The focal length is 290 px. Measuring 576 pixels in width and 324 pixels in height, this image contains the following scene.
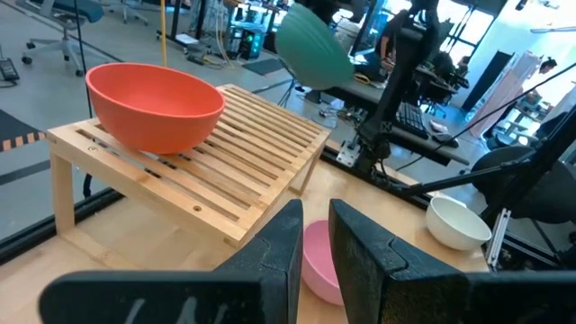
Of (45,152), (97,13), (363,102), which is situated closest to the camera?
(363,102)

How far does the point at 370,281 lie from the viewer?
0.07m

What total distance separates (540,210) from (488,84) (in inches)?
167.37

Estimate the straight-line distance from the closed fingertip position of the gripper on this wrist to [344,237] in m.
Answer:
0.03

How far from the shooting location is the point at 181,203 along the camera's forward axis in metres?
0.29

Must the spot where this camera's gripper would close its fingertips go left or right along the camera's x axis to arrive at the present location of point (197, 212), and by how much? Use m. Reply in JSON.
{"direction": "left", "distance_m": 0.103}

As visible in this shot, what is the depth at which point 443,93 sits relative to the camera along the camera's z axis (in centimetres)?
337.9

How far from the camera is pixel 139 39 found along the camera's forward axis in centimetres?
413.8

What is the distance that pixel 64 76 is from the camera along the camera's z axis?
8.601 ft

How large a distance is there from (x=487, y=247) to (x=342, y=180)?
15.81 inches

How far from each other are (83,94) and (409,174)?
2.69 meters

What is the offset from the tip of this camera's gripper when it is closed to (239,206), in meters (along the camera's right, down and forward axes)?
(-0.066, 0.027, 0.216)

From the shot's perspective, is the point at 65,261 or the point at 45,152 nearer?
the point at 65,261

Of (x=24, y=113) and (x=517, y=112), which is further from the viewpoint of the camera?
(x=517, y=112)

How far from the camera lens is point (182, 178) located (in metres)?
0.33

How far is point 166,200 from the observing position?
0.29 m

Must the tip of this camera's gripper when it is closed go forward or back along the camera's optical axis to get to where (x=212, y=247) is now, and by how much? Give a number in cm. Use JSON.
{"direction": "forward", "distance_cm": 18.5}

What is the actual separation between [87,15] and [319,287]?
3187 mm

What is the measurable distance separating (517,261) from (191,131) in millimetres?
906

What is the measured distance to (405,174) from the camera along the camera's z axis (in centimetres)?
102.5

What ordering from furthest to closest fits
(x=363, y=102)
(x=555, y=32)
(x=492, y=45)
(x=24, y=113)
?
(x=492, y=45), (x=555, y=32), (x=24, y=113), (x=363, y=102)

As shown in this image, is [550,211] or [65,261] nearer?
[65,261]

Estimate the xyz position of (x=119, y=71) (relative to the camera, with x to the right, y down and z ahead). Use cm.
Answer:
(-20.9, -11.4, 35.3)

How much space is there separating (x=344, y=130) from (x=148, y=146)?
3.23 metres

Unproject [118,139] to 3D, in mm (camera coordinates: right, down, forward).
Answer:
(-187, -27, 315)

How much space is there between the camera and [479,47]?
443.7 centimetres

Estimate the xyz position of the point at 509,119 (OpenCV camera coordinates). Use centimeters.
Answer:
(315.9, -66.0, 414.9)
